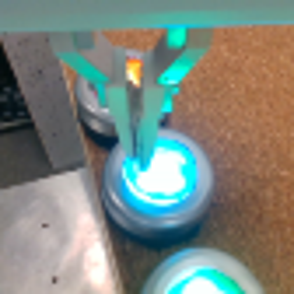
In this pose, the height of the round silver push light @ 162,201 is 4.3 centimetres.
